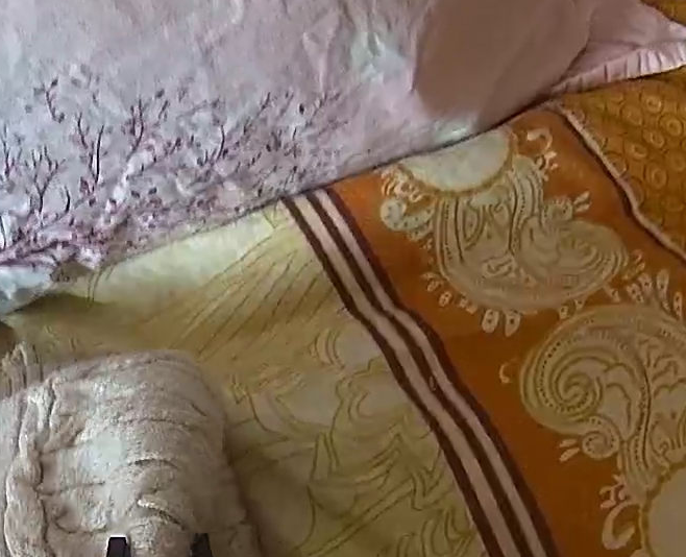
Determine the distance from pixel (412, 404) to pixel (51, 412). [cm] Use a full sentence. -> The distance separating pixel (412, 404) and pixel (51, 412) is roughly 10.2 cm.
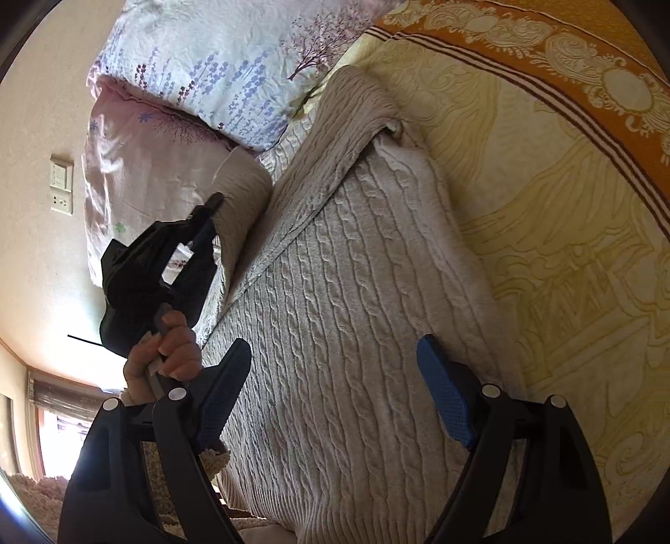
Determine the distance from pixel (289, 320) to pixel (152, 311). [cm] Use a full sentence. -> The distance separating pixel (289, 320) and pixel (152, 311) is roughly 12.6 cm.
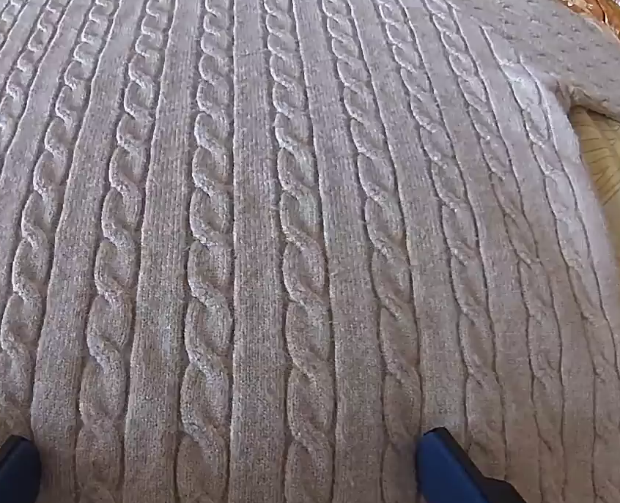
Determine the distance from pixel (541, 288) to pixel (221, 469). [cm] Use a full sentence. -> The distance separating pixel (541, 288) and pixel (221, 469) is roughly 11.7 cm.
